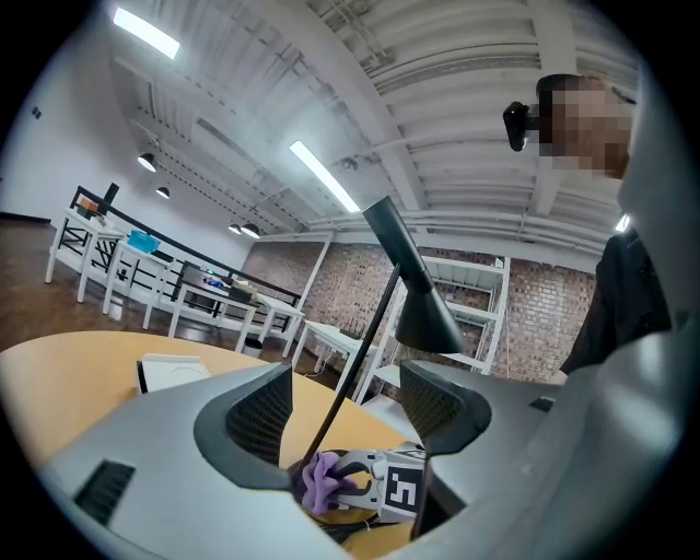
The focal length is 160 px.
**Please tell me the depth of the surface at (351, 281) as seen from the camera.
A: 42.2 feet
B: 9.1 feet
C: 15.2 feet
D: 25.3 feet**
B

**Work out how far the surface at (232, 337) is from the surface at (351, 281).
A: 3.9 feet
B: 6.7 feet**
B

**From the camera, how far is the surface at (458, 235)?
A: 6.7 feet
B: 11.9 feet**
A

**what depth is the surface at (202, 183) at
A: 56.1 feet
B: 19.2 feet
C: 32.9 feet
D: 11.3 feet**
D

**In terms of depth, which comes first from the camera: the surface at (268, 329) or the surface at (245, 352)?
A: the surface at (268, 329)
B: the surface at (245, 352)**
B

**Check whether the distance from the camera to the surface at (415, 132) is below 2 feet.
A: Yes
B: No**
B

